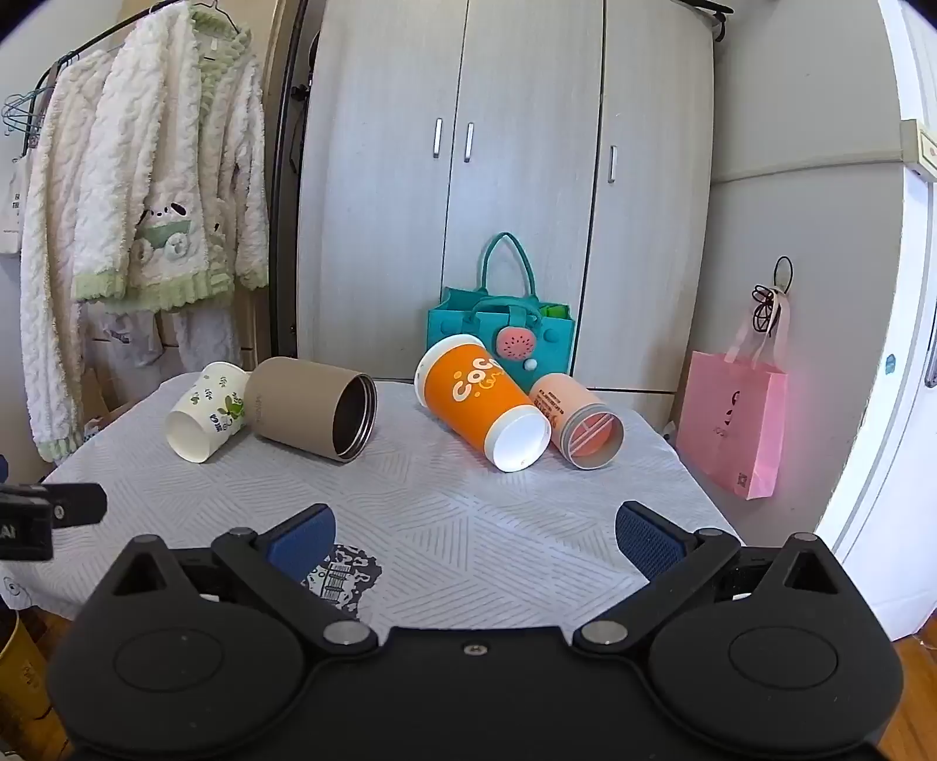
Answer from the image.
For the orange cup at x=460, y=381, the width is 68 mm.
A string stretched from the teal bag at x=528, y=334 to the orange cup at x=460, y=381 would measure 468 mm.
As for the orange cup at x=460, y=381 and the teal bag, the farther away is the teal bag.
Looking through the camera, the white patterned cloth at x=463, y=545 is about 274 mm away.
